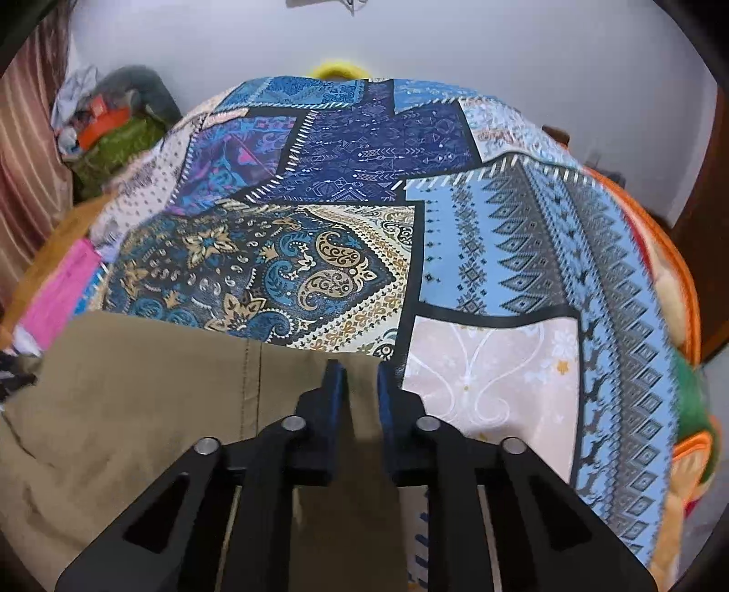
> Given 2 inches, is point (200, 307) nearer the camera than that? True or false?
false
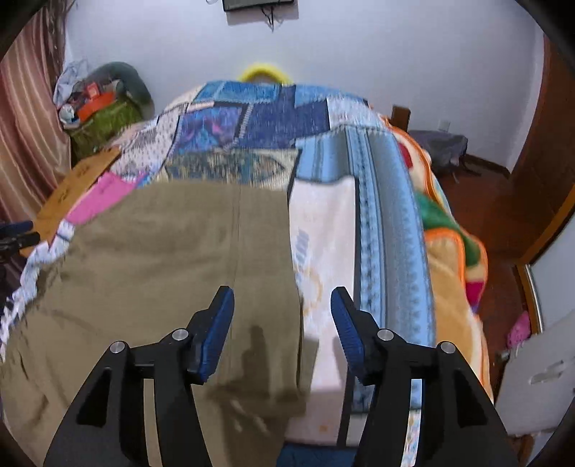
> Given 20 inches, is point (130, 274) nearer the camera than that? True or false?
true
